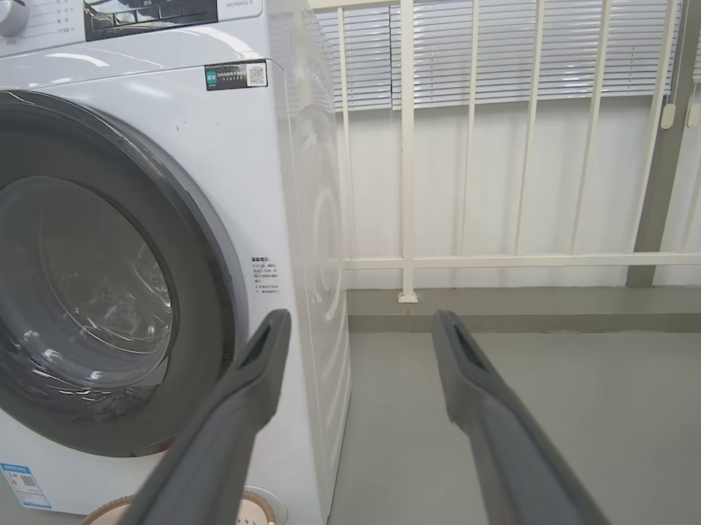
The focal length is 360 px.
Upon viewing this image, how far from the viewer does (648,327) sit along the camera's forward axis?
123.6cm

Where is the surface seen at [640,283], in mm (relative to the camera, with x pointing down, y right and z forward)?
(83, 1167, 1430)

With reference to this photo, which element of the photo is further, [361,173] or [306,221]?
[361,173]

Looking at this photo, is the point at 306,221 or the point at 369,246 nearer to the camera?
the point at 306,221

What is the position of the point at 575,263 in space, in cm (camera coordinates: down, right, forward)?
(0.4, 84.0, 134.8)

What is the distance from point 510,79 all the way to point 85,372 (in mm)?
1395

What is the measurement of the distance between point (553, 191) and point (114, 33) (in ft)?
4.558

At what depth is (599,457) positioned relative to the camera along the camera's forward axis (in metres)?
0.725

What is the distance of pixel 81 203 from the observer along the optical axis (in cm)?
47.8

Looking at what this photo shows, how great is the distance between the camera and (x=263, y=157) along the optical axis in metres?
0.407

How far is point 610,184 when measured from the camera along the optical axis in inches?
51.54

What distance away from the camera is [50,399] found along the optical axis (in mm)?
515

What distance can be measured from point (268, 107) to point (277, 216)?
115 mm

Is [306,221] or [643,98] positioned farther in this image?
[643,98]

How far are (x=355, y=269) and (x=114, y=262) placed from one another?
3.336 ft

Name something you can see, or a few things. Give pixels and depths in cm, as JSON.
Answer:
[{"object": "white railing", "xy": [540, 258], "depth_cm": 135.4}]

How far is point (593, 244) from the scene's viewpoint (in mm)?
1373

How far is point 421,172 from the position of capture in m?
1.489
